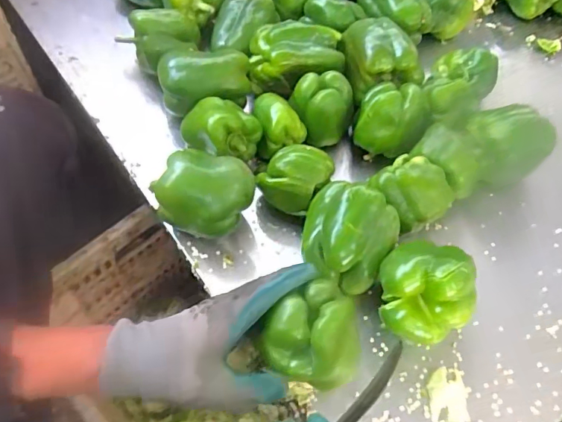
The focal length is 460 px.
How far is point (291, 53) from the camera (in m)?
0.585
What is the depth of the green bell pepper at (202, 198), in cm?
50.7
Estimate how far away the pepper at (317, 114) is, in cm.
59.6
